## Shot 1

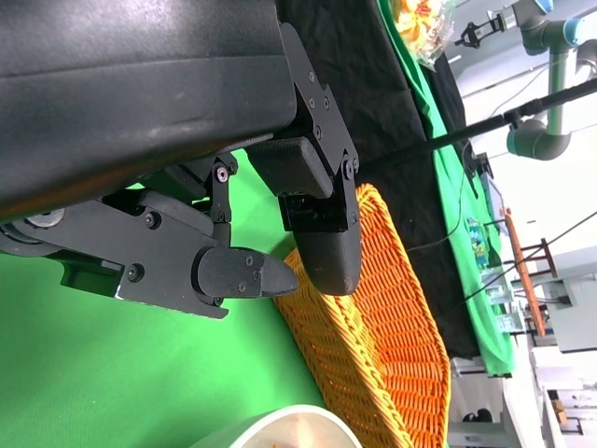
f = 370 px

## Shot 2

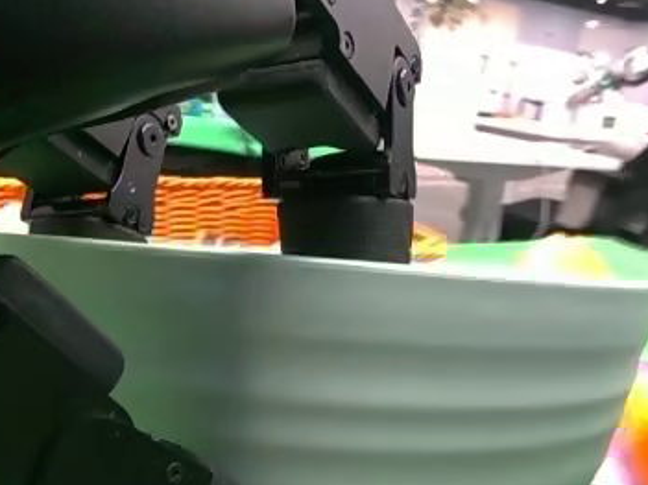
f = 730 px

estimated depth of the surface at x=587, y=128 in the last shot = 302.9 cm
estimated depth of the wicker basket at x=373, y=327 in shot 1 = 48.5 cm
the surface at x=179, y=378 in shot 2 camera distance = 10.8 cm
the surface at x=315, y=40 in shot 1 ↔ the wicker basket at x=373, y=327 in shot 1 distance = 60.4 cm
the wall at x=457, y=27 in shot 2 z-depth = 594.5 cm
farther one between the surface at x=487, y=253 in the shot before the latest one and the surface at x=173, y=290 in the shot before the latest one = the surface at x=487, y=253 in the shot before the latest one
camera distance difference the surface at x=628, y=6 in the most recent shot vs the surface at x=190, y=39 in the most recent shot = 542.1 cm
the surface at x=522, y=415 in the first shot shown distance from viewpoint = 116.3 cm
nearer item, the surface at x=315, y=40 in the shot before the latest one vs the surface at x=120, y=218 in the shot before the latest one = the surface at x=120, y=218 in the shot before the latest one
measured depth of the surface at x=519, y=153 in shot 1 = 134.3 cm
